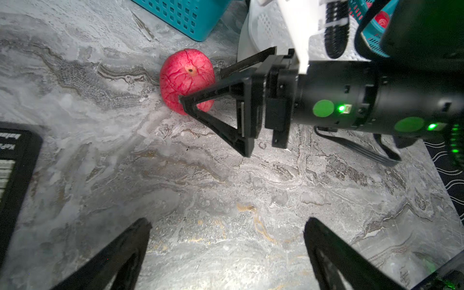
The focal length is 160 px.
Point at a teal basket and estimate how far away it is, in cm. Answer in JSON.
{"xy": [194, 16], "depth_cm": 22.7}
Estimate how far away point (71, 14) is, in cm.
20.0
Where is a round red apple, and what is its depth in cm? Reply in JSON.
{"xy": [187, 73], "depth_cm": 17.9}
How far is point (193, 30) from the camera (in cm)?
24.8
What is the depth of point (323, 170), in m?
0.29
